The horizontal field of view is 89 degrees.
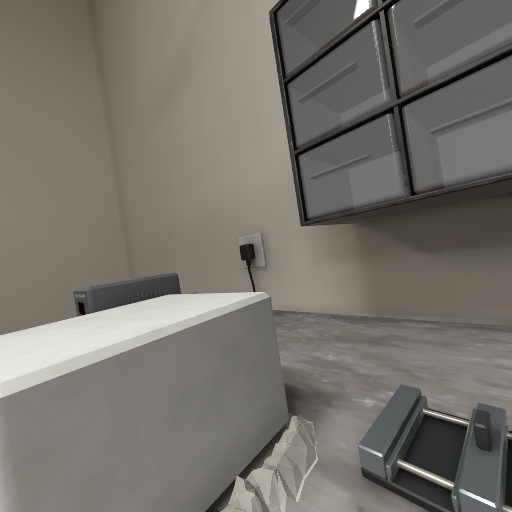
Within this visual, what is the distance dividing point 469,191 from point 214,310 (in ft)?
0.86

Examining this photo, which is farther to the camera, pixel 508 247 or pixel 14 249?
pixel 14 249

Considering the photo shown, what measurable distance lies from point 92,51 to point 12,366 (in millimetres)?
1753

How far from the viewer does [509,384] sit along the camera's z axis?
0.715 ft

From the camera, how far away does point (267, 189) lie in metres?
0.60

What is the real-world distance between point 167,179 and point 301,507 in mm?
973

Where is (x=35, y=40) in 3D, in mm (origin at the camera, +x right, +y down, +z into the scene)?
(-973, -951, 1136)

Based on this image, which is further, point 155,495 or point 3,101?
point 3,101

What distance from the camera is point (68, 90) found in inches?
47.39

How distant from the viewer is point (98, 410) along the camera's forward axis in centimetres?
10.7

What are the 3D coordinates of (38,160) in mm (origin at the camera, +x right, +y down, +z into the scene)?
(-930, -408, 1102)

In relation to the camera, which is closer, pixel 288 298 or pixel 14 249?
pixel 288 298

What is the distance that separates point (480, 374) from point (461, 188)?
17.2 cm

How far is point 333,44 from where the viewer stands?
0.30 m

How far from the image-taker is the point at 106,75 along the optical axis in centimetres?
127.0

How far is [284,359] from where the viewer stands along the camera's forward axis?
336 millimetres

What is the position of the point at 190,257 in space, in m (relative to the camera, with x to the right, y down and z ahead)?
(-0.227, 0.005, 0.892)

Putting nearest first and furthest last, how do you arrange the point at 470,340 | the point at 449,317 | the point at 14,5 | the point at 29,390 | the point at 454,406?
the point at 29,390 < the point at 454,406 < the point at 470,340 < the point at 449,317 < the point at 14,5

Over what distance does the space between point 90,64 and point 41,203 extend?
2.484ft

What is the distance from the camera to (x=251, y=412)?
173mm

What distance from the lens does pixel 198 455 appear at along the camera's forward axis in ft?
0.46

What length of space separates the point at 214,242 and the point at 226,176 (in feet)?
0.65

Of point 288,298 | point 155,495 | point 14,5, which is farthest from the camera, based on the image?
point 14,5
